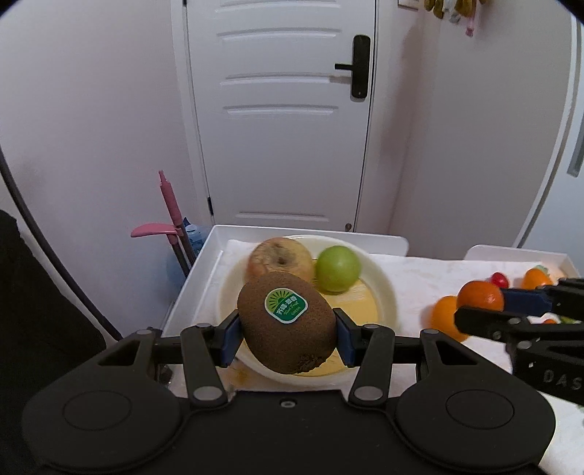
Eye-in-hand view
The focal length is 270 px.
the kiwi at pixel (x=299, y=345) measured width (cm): 4.5
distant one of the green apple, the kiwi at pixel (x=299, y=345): green apple
